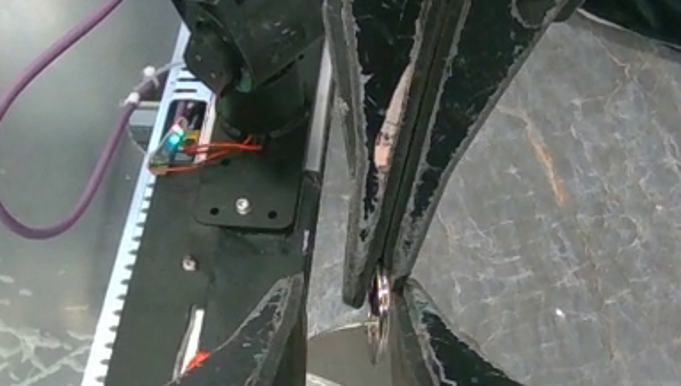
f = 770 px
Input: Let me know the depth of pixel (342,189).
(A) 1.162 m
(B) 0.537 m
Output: (B) 0.537 m
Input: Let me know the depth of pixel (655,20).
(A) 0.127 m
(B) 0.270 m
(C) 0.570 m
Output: (C) 0.570 m
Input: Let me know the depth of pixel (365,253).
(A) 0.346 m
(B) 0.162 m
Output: (B) 0.162 m
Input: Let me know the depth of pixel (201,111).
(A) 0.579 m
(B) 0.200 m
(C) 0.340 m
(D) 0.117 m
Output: (A) 0.579 m
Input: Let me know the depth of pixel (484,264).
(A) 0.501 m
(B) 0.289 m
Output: (A) 0.501 m
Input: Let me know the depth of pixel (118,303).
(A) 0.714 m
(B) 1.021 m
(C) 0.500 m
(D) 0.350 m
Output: (C) 0.500 m
